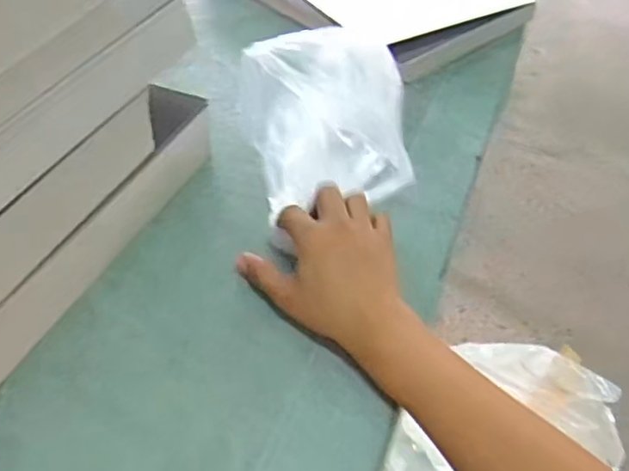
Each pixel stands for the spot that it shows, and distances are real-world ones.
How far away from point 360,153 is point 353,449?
9.84 inches

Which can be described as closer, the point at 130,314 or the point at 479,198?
the point at 130,314

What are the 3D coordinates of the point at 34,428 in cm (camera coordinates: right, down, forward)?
(-16.5, 11.4, 35.7)

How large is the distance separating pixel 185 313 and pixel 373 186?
0.619 ft

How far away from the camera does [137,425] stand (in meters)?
0.358

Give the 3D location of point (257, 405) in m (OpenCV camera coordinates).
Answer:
(-0.035, 0.106, 0.368)

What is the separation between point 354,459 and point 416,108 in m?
0.393

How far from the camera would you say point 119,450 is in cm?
34.7

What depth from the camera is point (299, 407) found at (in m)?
0.367

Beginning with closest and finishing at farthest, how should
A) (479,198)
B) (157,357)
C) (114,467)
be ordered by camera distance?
(114,467) < (157,357) < (479,198)

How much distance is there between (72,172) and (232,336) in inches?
5.99

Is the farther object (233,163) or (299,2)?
(299,2)

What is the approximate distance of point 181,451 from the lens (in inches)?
13.63

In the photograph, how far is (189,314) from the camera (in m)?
0.417

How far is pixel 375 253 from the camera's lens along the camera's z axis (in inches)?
15.72

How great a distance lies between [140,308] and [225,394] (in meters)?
0.095

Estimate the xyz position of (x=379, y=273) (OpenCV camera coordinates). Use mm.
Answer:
(44, 26, 389)

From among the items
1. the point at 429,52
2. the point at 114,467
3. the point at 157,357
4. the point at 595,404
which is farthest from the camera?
the point at 595,404

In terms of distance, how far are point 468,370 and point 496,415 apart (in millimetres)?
34

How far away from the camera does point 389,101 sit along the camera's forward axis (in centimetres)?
49.3

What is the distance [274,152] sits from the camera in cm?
49.0

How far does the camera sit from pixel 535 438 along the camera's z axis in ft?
1.021

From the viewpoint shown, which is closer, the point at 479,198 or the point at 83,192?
the point at 83,192
